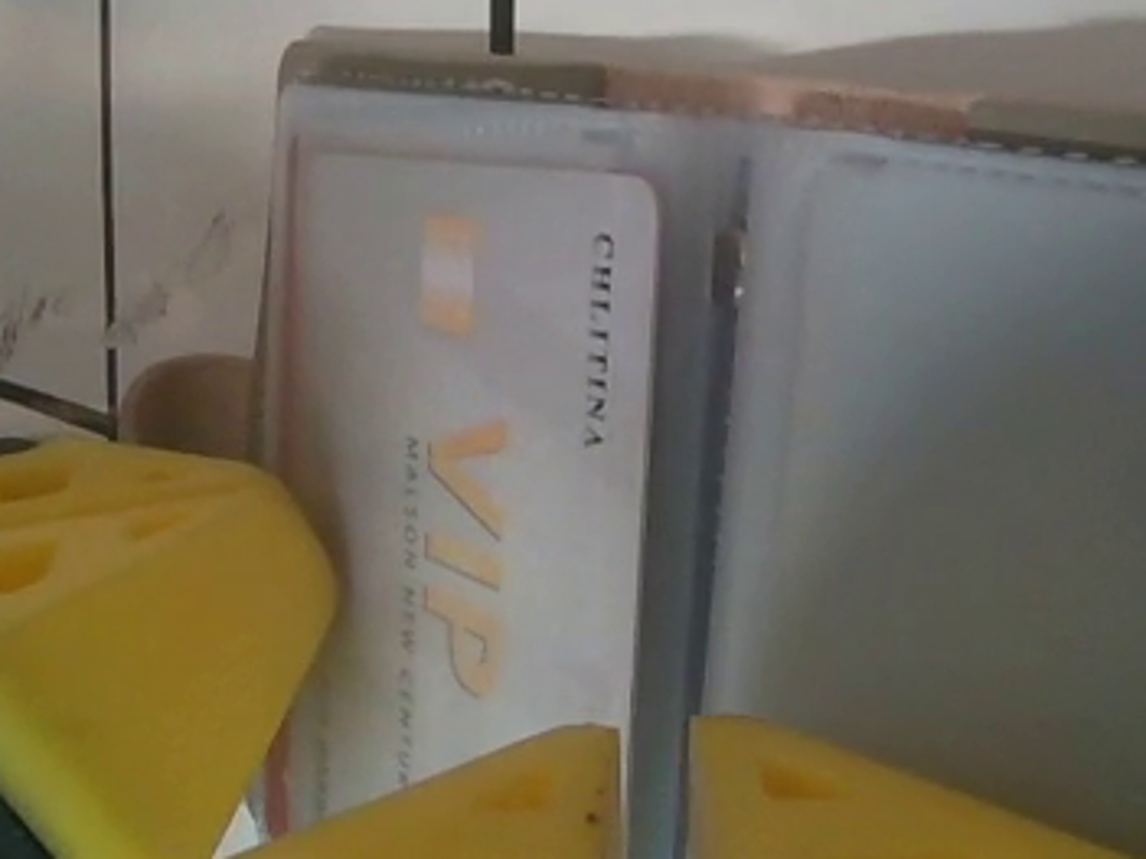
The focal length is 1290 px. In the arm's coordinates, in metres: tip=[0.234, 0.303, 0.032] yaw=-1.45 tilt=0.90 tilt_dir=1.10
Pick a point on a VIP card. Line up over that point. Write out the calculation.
VIP card: at (481, 462)
Spot straight below the gripper: (835, 720)
Gap right in the image ≈ -0.031 m
Gap up in the image ≈ 0.020 m
Image right, in the arm's axes = (cos(yaw), sin(yaw)) = (cos(-1.45), sin(-1.45)) = (0.121, -0.993)
Image up, in the arm's axes = (-sin(yaw), cos(yaw)) = (0.993, 0.121)
Move = gap right × image right + gap up × image up = -0.031 × (0.121, -0.993) + 0.020 × (0.993, 0.121) = (0.016, 0.033) m
New position = tip + move = (0.234, 0.303) + (0.016, 0.033) = (0.250, 0.336) m
Length of the move = √(0.016² + 0.033²) = 0.037 m
Lined up before moving (within 0.02 m)? 0.037 ≥ 0.02, so no
